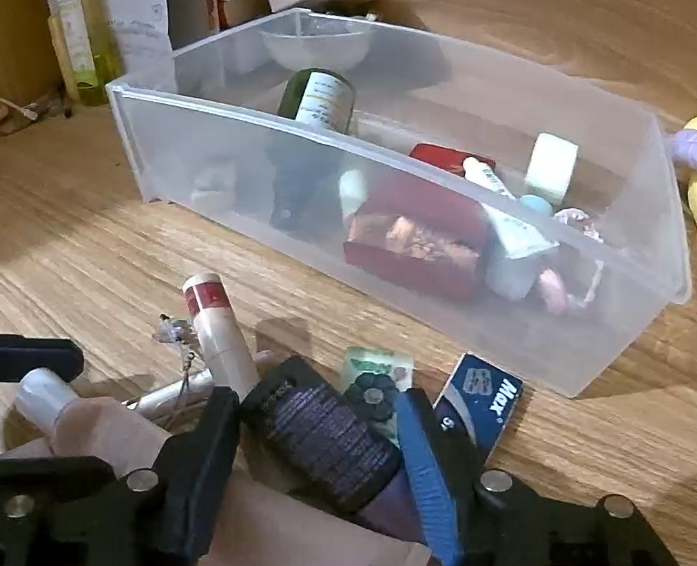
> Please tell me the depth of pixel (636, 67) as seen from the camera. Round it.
Pixel (636, 67) sits about 26cm away.
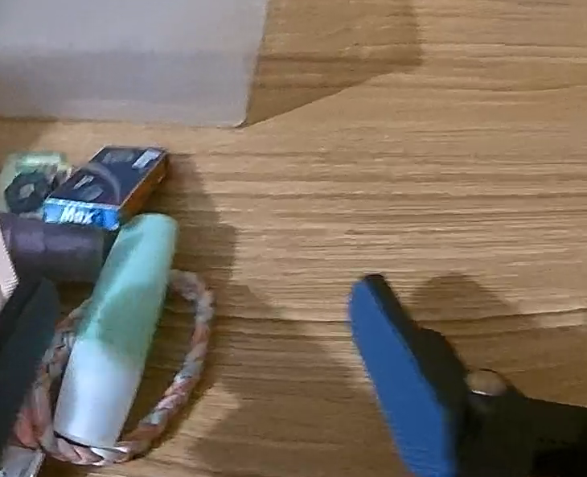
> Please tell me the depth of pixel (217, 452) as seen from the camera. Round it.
Pixel (217, 452) sits about 13cm away.
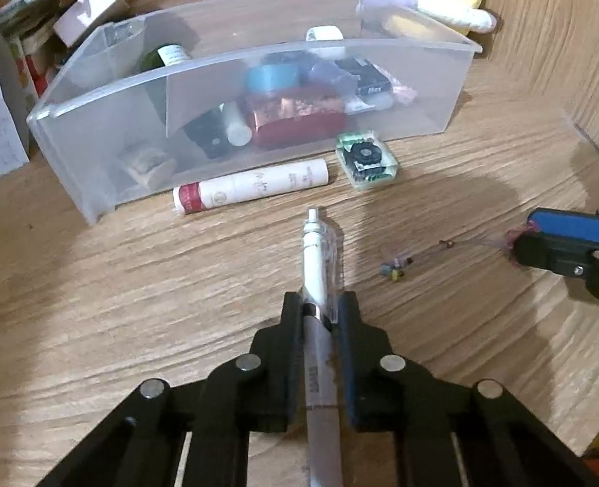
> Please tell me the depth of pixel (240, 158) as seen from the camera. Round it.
Pixel (240, 158) sits about 17cm away.
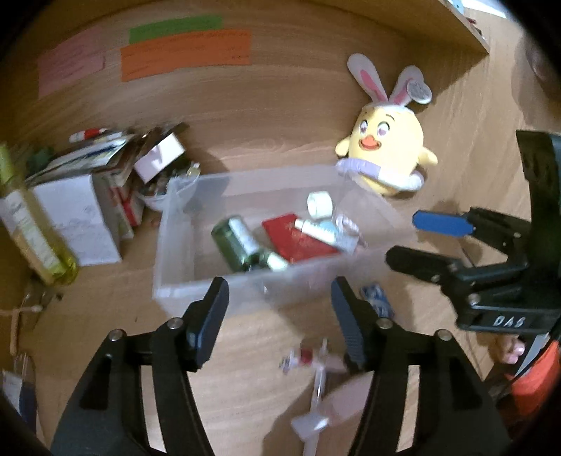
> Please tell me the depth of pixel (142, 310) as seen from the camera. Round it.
Pixel (142, 310) sits about 19cm away.
